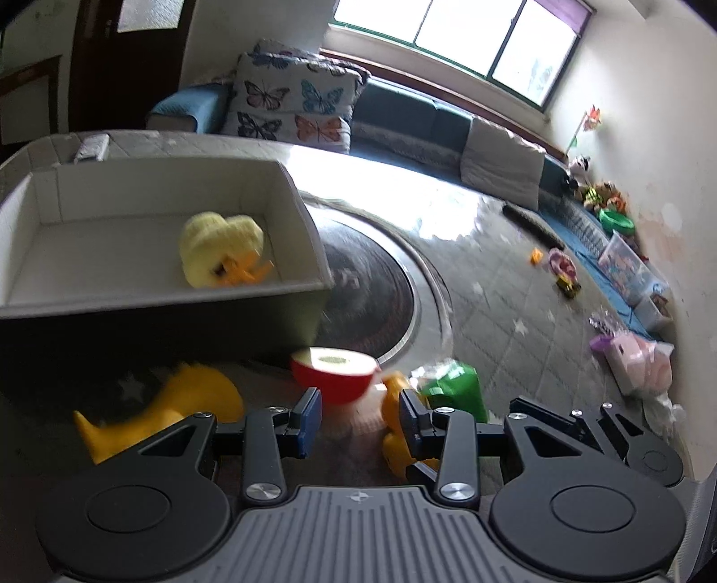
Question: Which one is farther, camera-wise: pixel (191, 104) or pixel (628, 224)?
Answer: Pixel (628, 224)

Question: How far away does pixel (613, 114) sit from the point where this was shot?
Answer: Approximately 158cm

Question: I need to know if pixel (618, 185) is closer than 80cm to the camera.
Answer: Nope

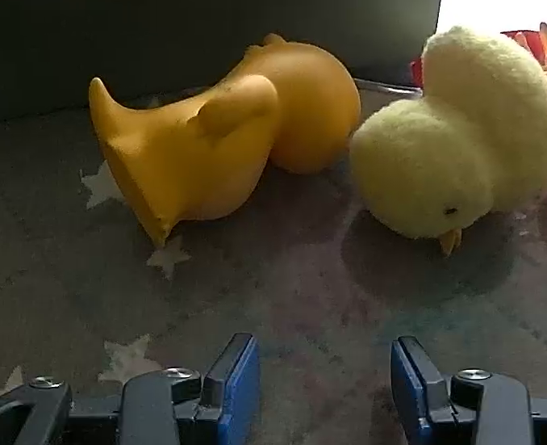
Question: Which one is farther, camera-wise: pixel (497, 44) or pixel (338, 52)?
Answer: Pixel (338, 52)

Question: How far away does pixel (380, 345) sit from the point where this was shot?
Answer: Approximately 18cm

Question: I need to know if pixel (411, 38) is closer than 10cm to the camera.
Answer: Nope

